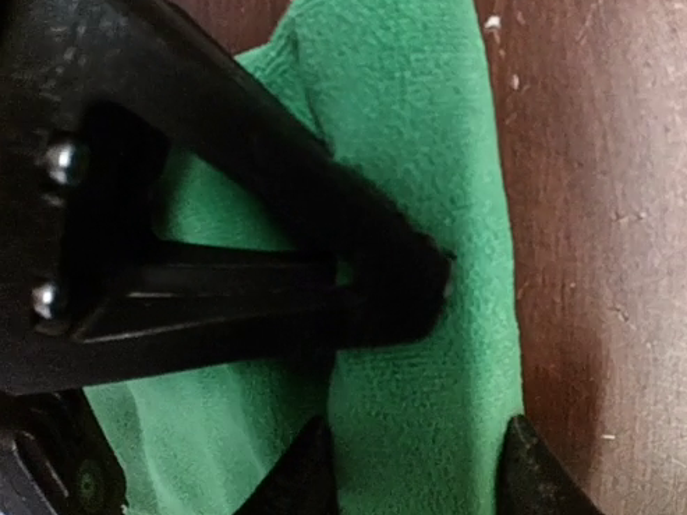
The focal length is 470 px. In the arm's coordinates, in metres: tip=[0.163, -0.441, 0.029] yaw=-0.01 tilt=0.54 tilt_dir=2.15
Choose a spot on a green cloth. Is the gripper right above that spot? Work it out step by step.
Green cloth: pixel (434, 409)
Where the gripper would land: (418, 440)
Gap right in the picture ~ 0.006 m
Gap up in the picture ~ 0.013 m
Picture right, in the arm's axes = (cos(yaw), sin(yaw)) = (cos(-0.01), sin(-0.01)) = (1.000, -0.010)
Picture up, in the arm's axes = (-sin(yaw), cos(yaw)) = (0.010, 1.000)
Move = gap right * picture right + gap up * picture up = 0.006 * (1.000, -0.010) + 0.013 * (0.010, 1.000) = (0.006, 0.013) m
New position = tip + move = (0.163, -0.441) + (0.006, 0.013) = (0.169, -0.428) m
Length of the move = sqrt(0.006**2 + 0.013**2) = 0.014 m
Lined up (within 0.02 m)? 0.014 < 0.02, so yes
